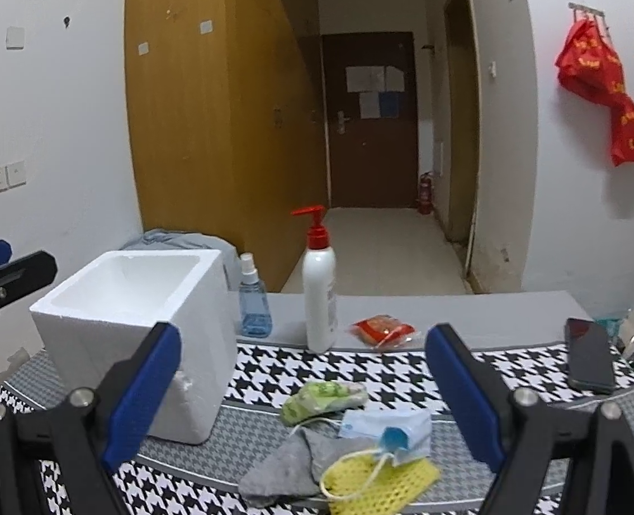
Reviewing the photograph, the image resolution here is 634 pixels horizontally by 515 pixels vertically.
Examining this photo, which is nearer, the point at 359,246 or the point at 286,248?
the point at 286,248

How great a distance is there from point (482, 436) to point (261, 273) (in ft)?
5.882

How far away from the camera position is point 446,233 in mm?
2910

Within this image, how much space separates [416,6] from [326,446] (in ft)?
13.539

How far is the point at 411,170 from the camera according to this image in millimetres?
3719

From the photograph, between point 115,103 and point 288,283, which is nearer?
point 115,103

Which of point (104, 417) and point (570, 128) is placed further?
point (570, 128)

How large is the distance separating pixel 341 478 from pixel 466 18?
9.134 ft

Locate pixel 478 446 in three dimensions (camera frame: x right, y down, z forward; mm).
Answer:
(42, 49, 72)

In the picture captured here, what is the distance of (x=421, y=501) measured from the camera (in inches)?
9.54

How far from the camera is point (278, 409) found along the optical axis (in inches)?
14.52

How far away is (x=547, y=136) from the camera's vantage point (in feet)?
3.428

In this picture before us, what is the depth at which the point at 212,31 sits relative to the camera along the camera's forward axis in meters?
1.205

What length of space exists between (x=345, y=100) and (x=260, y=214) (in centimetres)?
240.6

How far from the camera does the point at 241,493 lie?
0.799 feet

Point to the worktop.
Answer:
(497,372)

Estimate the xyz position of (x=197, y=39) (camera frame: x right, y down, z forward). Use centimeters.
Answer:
(-52.6, -96.1, 123.0)

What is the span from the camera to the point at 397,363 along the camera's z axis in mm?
431
